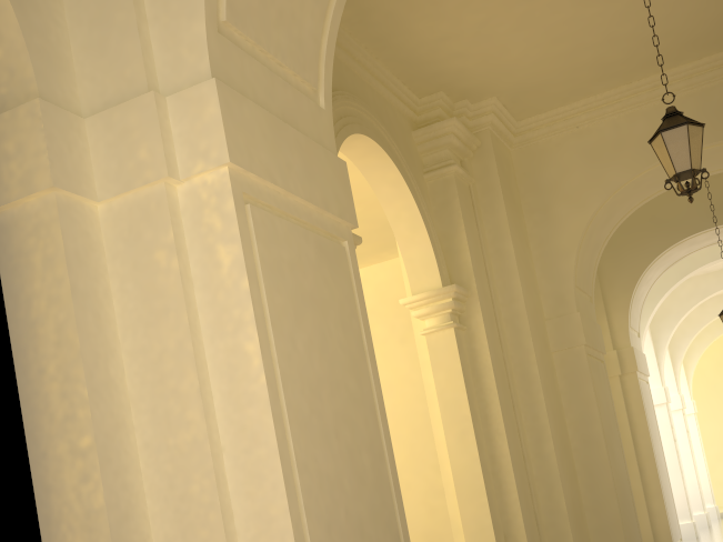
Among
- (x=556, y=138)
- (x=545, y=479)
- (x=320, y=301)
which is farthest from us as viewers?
(x=556, y=138)

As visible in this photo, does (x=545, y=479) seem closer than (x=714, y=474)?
Yes

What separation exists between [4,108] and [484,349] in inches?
281

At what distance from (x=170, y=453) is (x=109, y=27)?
213 centimetres

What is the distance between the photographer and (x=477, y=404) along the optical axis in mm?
11021

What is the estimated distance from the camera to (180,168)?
4891mm

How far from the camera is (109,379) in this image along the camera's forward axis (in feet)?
15.2

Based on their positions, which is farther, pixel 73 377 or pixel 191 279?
pixel 191 279

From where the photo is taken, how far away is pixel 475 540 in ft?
34.2

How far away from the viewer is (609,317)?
55.2 ft

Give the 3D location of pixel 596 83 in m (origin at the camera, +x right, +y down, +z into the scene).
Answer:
(2.90, -2.26, 12.42)

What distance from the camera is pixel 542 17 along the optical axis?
34.7 ft

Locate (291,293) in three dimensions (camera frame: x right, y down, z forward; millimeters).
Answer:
(-359, 121, 5064)

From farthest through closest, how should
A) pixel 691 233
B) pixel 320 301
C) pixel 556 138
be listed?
1. pixel 691 233
2. pixel 556 138
3. pixel 320 301

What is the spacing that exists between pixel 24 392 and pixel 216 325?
37.3 inches

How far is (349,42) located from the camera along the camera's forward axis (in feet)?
33.5

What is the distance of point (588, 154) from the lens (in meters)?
12.9

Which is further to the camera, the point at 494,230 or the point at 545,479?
the point at 494,230

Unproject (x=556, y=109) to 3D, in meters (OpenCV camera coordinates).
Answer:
(2.51, -2.03, 12.93)

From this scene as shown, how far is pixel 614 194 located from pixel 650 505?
6.05 meters

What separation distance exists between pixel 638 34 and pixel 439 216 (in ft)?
9.66

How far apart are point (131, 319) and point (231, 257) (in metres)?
0.58

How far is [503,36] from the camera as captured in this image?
10814 mm
